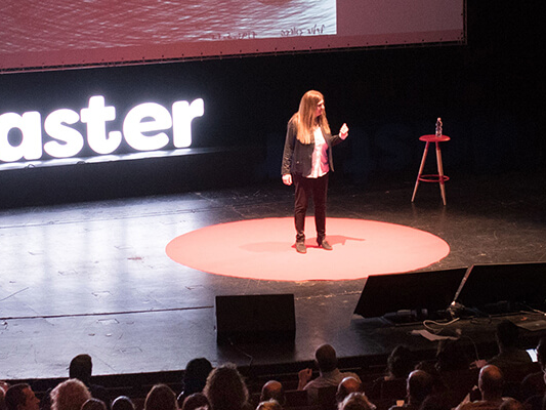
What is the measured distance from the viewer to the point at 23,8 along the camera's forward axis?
12795mm

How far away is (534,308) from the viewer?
8398 millimetres

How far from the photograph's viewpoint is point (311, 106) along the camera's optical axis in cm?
994

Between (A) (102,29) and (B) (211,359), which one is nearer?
(B) (211,359)

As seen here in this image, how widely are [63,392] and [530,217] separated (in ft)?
25.0

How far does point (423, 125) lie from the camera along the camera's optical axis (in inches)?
592

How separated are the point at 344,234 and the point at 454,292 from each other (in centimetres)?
328

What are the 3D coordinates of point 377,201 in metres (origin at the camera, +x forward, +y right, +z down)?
(12.91, 0.96, -0.03)

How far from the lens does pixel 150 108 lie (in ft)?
45.0

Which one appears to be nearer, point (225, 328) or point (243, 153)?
point (225, 328)

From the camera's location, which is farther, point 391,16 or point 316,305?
point 391,16

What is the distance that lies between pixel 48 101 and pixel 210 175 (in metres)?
1.74

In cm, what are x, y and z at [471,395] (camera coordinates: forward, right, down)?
(545, 77, 73)

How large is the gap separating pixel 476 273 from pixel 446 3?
279 inches

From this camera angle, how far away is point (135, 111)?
13657 mm

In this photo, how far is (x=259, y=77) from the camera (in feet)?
46.8

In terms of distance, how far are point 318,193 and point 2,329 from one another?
3037 mm

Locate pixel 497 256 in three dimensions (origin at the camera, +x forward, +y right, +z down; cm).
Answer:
(1020, 162, 37)

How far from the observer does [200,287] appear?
9.09 m

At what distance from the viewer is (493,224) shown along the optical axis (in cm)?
1153

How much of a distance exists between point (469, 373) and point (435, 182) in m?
8.57
